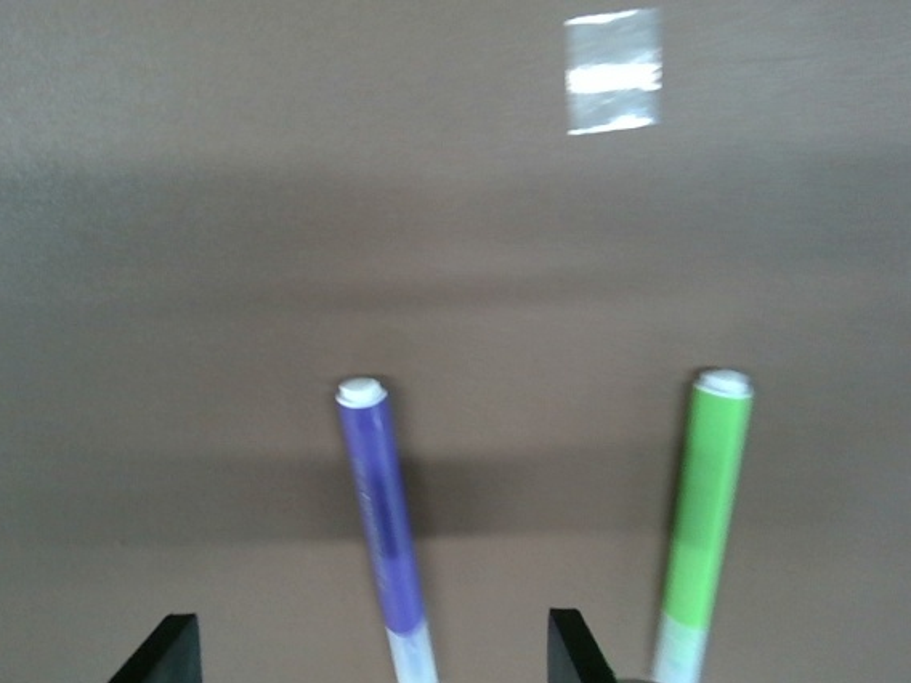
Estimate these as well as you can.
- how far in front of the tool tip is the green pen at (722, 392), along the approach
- 4.3 cm forward.
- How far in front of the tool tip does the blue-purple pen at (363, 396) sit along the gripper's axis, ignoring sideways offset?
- Still 4.3 cm.
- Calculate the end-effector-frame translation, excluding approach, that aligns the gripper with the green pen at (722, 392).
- I'd say 11.0 cm to the right and 5.9 cm up.
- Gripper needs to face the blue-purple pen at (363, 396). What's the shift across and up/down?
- About 0.7 cm to the left and 5.7 cm up.
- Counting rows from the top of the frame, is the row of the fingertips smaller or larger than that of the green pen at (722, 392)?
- The row number is larger for the fingertips.
